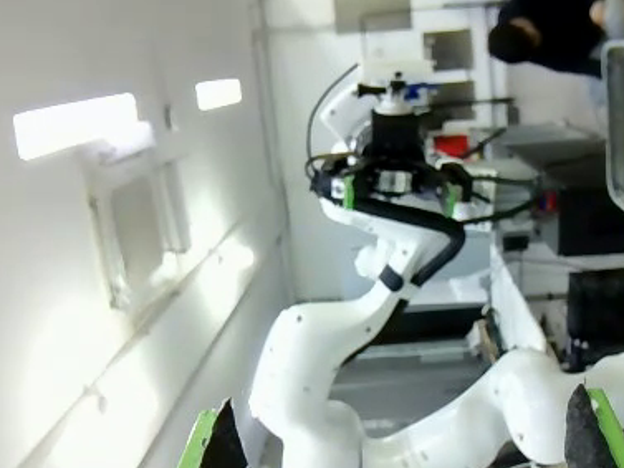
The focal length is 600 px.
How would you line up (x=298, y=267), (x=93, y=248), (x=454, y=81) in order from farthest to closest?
(x=298, y=267) > (x=454, y=81) > (x=93, y=248)

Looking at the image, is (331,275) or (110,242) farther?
(331,275)

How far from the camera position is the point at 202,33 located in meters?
4.185

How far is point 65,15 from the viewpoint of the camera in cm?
245.5

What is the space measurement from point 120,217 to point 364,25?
3733 mm

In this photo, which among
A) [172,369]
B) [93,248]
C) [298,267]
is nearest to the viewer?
[93,248]

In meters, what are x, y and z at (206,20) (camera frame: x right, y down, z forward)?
(-0.795, -1.560, 4.261)

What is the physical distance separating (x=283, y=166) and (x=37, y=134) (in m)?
3.912

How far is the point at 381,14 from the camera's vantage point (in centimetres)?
567.5

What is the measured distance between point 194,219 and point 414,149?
129.32 inches

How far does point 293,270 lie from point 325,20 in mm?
2516

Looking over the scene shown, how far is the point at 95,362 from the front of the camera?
8.131ft

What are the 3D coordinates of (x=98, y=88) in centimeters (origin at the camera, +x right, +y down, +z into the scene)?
(-102.7, -69.3, 274.8)

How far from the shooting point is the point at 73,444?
218.8 cm

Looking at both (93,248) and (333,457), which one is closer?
(333,457)

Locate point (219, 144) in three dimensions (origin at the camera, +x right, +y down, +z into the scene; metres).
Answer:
(-0.685, -0.653, 4.420)

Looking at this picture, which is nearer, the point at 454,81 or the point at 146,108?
the point at 146,108

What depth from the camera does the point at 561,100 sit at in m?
3.930

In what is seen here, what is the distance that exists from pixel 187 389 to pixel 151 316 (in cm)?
58.8

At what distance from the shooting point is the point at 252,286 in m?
4.908

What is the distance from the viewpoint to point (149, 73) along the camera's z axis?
10.859ft

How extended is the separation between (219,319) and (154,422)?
3.874 feet

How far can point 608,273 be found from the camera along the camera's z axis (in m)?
2.694
